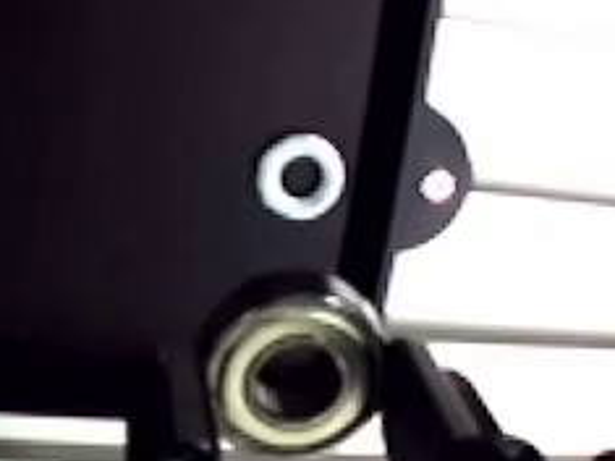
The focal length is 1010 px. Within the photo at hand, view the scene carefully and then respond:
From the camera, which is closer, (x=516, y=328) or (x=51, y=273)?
(x=51, y=273)

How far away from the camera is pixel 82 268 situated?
272mm

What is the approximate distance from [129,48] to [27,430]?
0.123 metres

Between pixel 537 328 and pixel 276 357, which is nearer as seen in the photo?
pixel 276 357

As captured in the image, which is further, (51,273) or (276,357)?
(51,273)

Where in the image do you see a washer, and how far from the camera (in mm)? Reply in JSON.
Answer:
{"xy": [297, 176], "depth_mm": 279}

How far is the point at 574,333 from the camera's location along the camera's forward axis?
332 mm

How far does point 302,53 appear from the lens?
26.9cm

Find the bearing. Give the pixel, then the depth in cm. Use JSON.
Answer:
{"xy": [297, 370], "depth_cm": 18.0}

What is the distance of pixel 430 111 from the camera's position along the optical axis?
0.281 metres

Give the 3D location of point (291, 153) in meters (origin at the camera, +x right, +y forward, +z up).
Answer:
(-0.004, 0.274, 0.021)

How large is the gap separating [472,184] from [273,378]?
0.471 feet

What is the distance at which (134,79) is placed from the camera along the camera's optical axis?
0.855 ft

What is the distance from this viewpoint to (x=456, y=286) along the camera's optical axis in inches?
12.23

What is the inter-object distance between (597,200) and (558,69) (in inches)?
1.89

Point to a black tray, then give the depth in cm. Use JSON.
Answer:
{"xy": [37, 66], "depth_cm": 25.3}

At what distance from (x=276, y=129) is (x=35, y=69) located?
67mm

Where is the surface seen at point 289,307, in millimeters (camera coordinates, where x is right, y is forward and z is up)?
(-3, 173, -13)

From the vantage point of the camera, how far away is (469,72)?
0.941 ft

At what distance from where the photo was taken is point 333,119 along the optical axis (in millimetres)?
276
